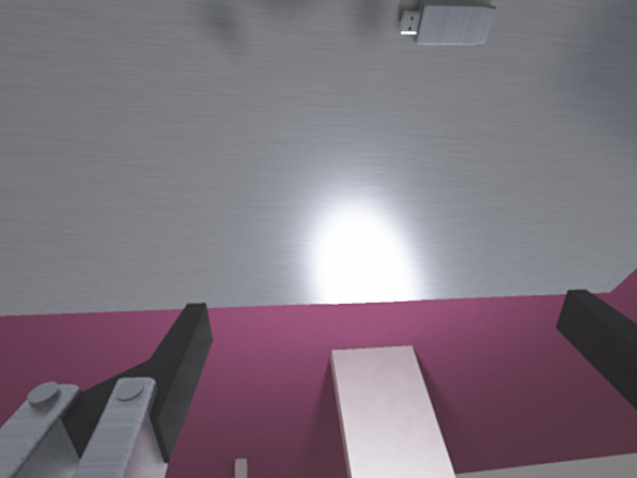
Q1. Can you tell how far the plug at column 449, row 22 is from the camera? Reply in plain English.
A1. I'd say 5.8 inches.

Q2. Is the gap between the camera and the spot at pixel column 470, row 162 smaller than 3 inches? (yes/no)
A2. No

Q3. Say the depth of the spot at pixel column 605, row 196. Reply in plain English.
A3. The spot at pixel column 605, row 196 sits about 9.4 inches away.

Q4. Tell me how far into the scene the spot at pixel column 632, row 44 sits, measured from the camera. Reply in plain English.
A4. About 6.7 inches from the camera.

